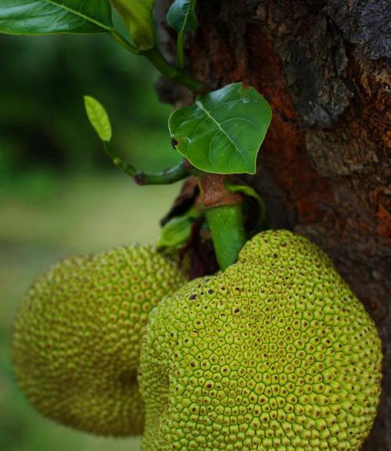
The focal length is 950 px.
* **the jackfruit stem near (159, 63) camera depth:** 76.9cm.
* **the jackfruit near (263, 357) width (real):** 18.4cm.
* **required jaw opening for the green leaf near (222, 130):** 7.8cm.
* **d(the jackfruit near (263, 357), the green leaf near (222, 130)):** 17.7cm.
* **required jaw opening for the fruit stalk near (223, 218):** 3.1cm.
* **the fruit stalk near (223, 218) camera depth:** 81.8cm.
